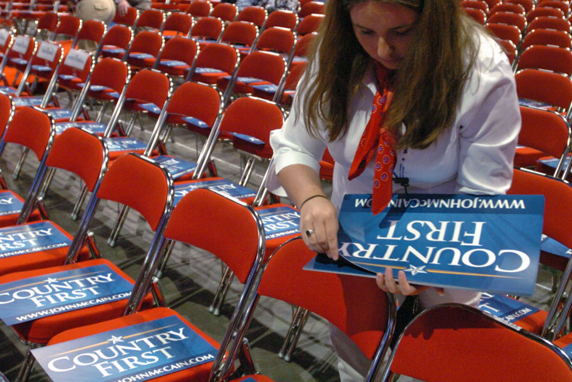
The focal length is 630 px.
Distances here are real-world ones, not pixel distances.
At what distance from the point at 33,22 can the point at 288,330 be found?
9.82 meters

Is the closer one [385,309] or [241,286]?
[385,309]

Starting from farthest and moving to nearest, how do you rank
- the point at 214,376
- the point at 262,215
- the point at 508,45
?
the point at 508,45 → the point at 262,215 → the point at 214,376

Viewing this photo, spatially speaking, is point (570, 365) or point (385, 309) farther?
point (385, 309)

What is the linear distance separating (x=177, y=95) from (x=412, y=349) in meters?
2.68

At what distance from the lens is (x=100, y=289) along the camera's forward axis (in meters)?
2.36

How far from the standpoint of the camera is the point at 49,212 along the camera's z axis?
417cm

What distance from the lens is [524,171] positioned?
235cm

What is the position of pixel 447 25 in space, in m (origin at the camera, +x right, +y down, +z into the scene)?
(0.33, -0.34, 1.27)

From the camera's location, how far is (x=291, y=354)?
2.71 meters

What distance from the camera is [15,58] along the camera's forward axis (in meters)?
6.37

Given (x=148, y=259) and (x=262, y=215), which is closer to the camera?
(x=148, y=259)

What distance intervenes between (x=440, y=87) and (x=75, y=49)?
4.74 metres

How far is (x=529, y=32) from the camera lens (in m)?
6.12

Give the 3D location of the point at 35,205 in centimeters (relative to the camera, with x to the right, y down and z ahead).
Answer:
(-122, 7, 313)

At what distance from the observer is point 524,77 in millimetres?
4308

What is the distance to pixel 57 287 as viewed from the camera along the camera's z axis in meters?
2.34

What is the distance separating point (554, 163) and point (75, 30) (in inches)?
207

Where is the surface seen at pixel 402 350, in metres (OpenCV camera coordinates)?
(0.28, 0.38, 1.49)

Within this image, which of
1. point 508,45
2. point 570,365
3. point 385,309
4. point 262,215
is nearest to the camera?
point 570,365

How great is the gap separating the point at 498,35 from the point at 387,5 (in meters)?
5.29

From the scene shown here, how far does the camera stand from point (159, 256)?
224 cm

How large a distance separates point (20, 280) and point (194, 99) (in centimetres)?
166
